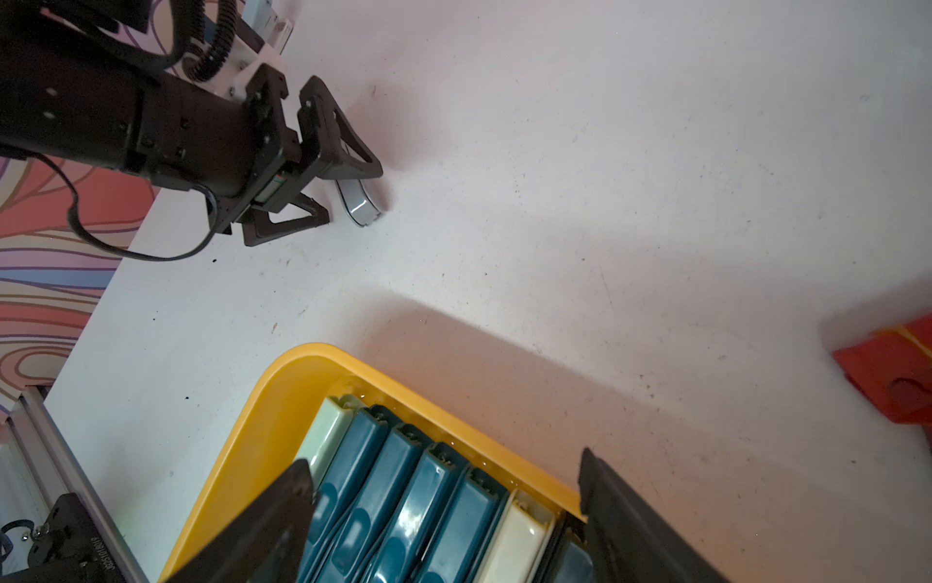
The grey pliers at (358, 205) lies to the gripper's left.
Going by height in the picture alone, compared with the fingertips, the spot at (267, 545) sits lower.
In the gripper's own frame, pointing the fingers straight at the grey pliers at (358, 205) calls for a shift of 9.1 centimetres left and 2.2 centimetres up.
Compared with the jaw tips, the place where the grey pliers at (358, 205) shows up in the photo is higher.
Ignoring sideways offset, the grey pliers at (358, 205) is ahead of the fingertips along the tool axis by 22.7 centimetres.
